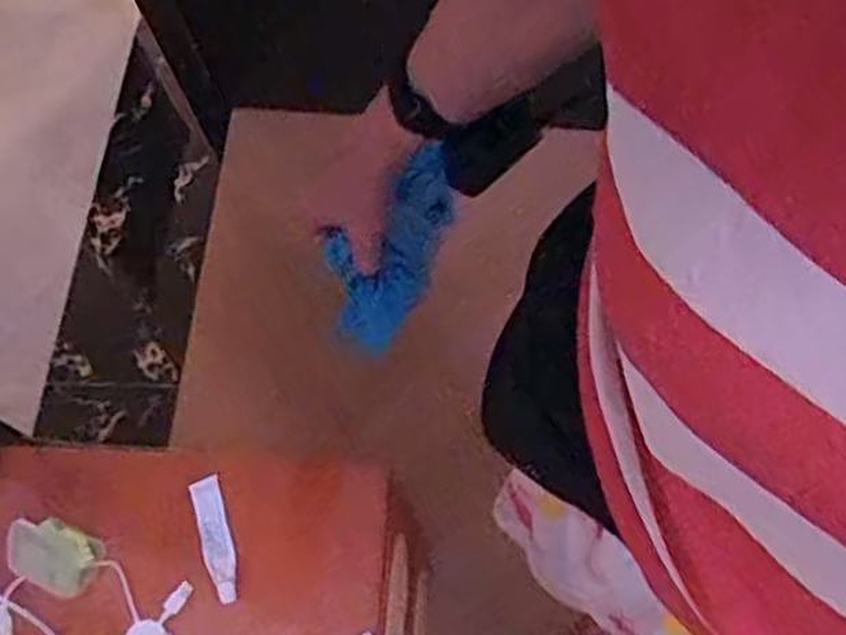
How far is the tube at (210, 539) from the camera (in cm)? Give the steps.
Opposite edges: (202, 478), (230, 604)
Real size ≈ 12.3 cm
Apparent size = √((230 - 202)² + (604 - 478)²) = 129 px
Focal length ≈ 890 px
Distance from the camera = focal length · real size / apparent size = 890 · 12.3 / 129 = 84.9 cm
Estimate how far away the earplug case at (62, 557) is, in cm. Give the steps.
Opposite edges: (7, 530), (94, 574)
Real size ≈ 9.1 cm
Apparent size = √((94 - 7)² + (574 - 530)²) = 97 px
Distance from the camera = focal length · real size / apparent size = 890 · 9.1 / 97 = 83.5 cm
